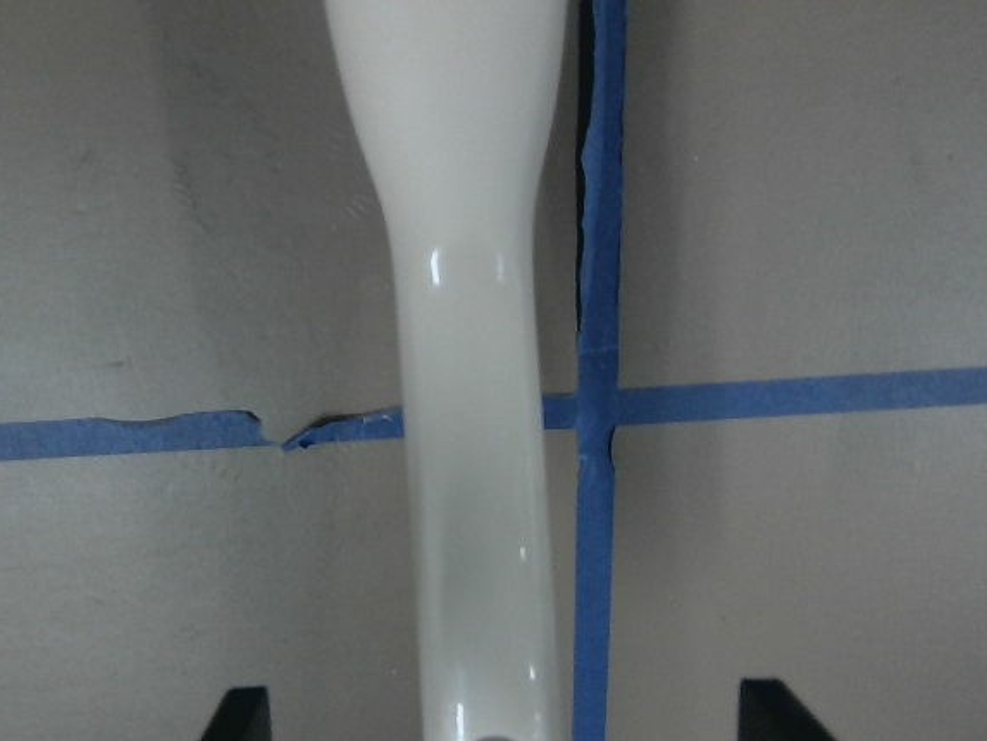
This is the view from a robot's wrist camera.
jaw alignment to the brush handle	10 mm left; 111 mm up
